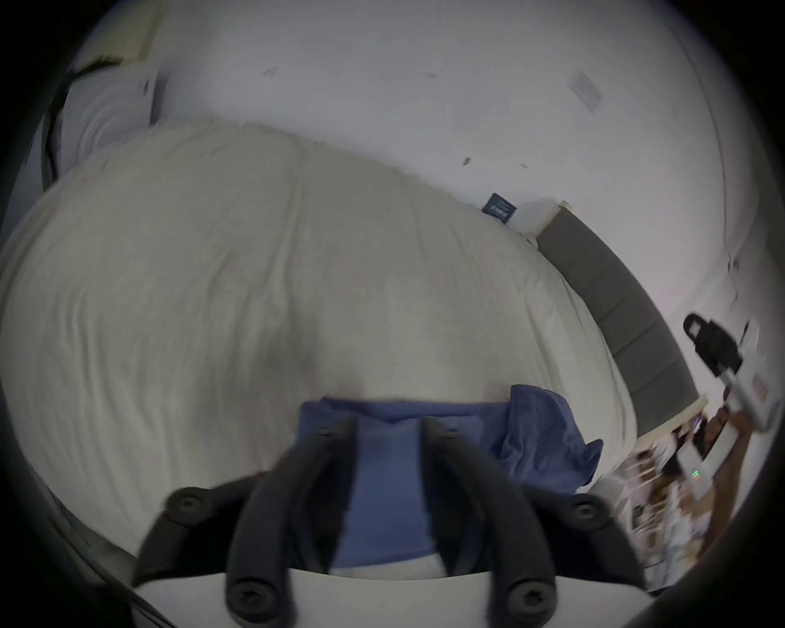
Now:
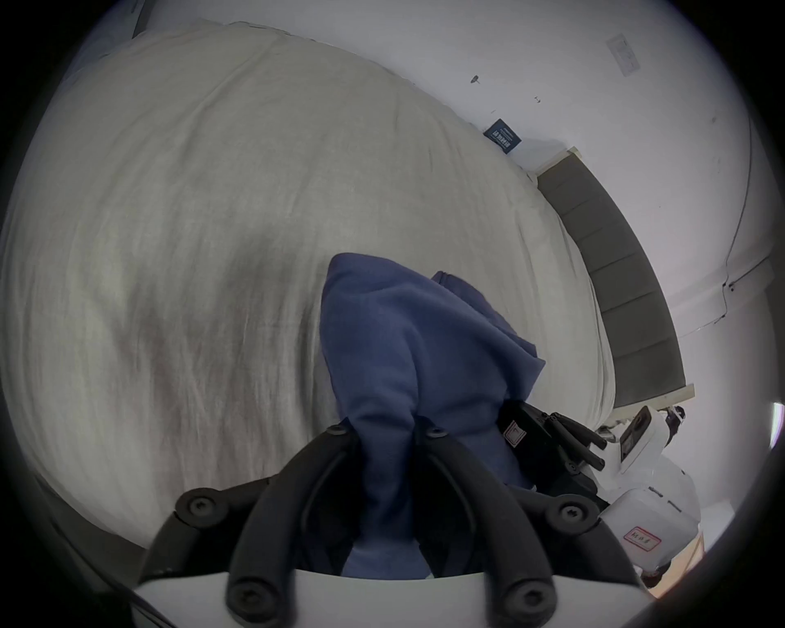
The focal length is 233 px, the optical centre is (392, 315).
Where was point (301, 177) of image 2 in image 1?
[382, 336]
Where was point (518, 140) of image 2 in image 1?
[513, 208]
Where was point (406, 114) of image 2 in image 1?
[426, 231]
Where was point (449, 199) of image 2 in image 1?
[474, 315]
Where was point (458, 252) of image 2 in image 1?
[487, 361]
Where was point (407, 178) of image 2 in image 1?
[444, 310]
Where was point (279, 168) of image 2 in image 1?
[366, 331]
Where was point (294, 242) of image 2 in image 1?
[393, 391]
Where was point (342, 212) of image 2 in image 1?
[414, 359]
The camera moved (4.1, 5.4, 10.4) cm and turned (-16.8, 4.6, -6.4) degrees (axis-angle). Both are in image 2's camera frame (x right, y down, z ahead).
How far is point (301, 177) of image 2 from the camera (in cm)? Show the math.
In image 1: (382, 336)
Lens distortion: too large to triangulate
Depth by eye ≈ 15.6 cm
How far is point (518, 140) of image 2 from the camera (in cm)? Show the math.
In image 1: (513, 208)
Lens distortion: too large to triangulate
Depth by eye ≈ 83.3 cm
